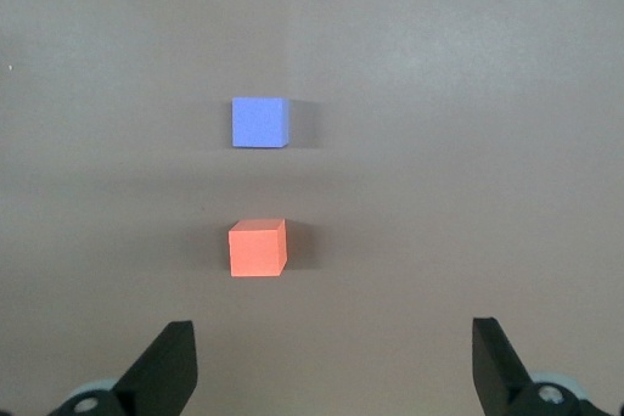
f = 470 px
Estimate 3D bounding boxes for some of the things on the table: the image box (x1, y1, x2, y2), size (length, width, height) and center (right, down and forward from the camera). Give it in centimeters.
orange cube: [229, 219, 287, 277], [6.8, 6.5, 6.2], [-6.4, 4.5, 64.0] cm

